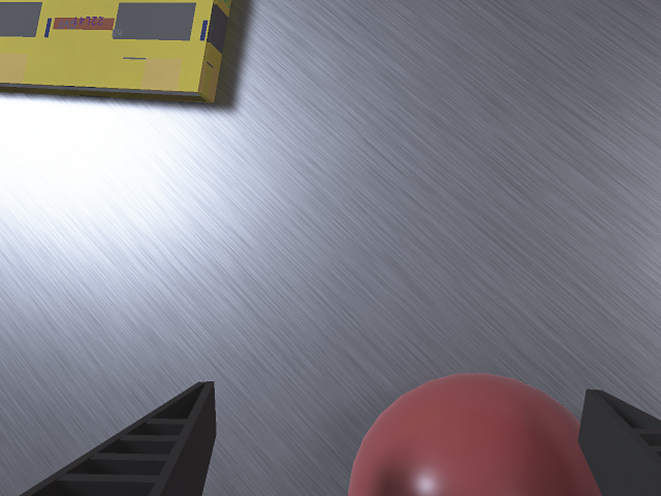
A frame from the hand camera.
How far is the surface at (x=161, y=105) from me, looking through this camera?
[1] 14 cm [2] 24 cm
2
Which is further into the scene, the surface at (x=565, y=412) or the surface at (x=501, y=147)?
[1] the surface at (x=565, y=412) [2] the surface at (x=501, y=147)
2
Is the surface at (x=121, y=41) less than 20 cm out from the lens?
[1] No [2] Yes
1
The surface at (x=593, y=241) is how far from the camera?
[1] 20 cm [2] 14 cm [3] 9 cm [4] 6 cm
1
What's the distance to the surface at (x=251, y=182) from the camera position?
[1] 23 cm [2] 45 cm
1
Give me the depth of the surface at (x=619, y=71).
[1] 5 cm [2] 20 cm [3] 2 cm [4] 10 cm
2
Could you tell me how far apart the surface at (x=619, y=71) and the surface at (x=251, y=182) really are?
[1] 27 cm [2] 13 cm
2
